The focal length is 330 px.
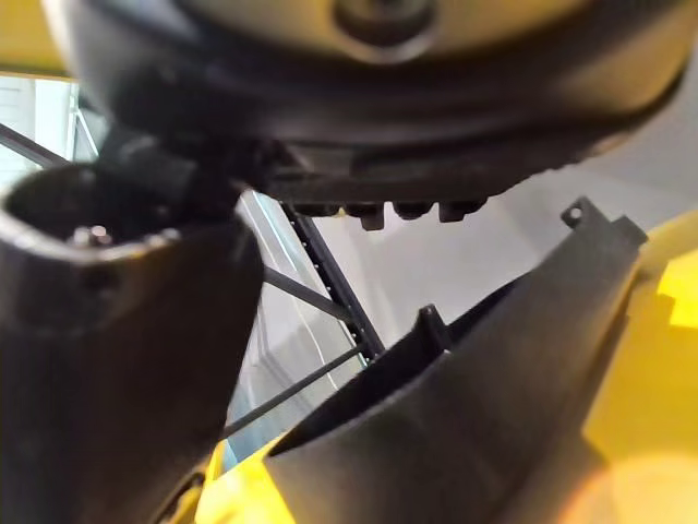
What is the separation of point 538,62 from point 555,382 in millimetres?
121

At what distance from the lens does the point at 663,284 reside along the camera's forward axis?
0.295 ft

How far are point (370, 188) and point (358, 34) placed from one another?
20 millimetres

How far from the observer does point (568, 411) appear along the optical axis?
0.12 metres

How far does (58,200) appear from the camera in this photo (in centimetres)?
5.5

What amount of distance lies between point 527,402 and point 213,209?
0.13 m

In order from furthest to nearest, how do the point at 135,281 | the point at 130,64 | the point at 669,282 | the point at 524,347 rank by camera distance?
the point at 524,347 → the point at 669,282 → the point at 130,64 → the point at 135,281

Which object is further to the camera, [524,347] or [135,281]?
[524,347]

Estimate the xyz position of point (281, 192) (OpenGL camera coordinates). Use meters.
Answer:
(-0.012, 0.012, -0.053)

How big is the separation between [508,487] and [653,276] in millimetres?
74

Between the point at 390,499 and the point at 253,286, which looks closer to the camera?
the point at 253,286

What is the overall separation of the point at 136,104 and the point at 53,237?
27 millimetres

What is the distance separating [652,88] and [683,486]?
3.13 inches

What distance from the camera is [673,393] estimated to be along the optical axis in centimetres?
7.6

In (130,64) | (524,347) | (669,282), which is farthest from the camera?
(524,347)

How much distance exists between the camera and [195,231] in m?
0.04

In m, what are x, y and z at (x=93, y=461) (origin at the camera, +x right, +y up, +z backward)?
(-0.034, -0.025, -0.043)

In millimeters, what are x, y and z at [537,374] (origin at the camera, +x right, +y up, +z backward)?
(69, -41, -127)

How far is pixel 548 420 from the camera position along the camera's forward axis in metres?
0.12

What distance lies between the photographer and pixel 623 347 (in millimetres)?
83

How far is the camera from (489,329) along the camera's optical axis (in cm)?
7.0

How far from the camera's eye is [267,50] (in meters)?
0.07
